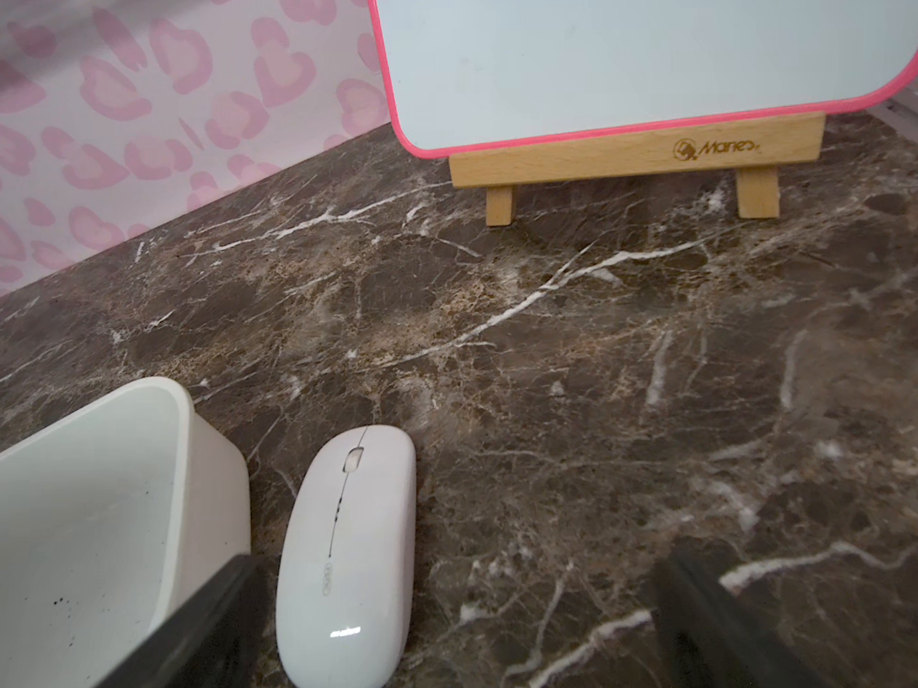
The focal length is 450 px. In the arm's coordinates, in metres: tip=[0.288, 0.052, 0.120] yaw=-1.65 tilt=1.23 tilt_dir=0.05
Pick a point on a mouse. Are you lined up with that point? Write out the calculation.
Mouse: at (344, 594)
Spot straight below the gripper: (552, 663)
Gap right in the image: about -0.075 m
Gap up in the image: about 0.019 m
Image right, in the arm's axes = (cos(yaw), sin(yaw)) = (cos(-1.65), sin(-1.65)) = (-0.079, -0.997)
Image up, in the arm's axes = (-sin(yaw), cos(yaw)) = (0.997, -0.079)
Move = gap right * image right + gap up * image up = -0.075 * (-0.079, -0.997) + 0.019 * (0.997, -0.079) = (0.025, 0.073) m
New position = tip + move = (0.288, 0.052) + (0.025, 0.073) = (0.313, 0.125) m
Length of the move = sqrt(0.025^2 + 0.073^2) = 0.077 m
Lined up (within 0.02 m)? 0.077 >= 0.02, so no
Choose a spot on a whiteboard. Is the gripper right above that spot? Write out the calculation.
Whiteboard: at (553, 29)
Spot straight below the gripper: (552, 663)
Gap right in the image: about 0.058 m
Gap up in the image: about 0.253 m
Image right, in the arm's axes = (cos(yaw), sin(yaw)) = (cos(-1.65), sin(-1.65)) = (-0.079, -0.997)
Image up, in the arm's axes = (-sin(yaw), cos(yaw)) = (0.997, -0.079)
Move = gap right * image right + gap up * image up = 0.058 * (-0.079, -0.997) + 0.253 * (0.997, -0.079) = (0.248, -0.078) m
New position = tip + move = (0.288, 0.052) + (0.248, -0.078) = (0.536, -0.026) m
Length of the move = sqrt(0.248^2 + (-0.078)^2) = 0.260 m
Lined up (within 0.02 m)? 0.260 >= 0.02, so no
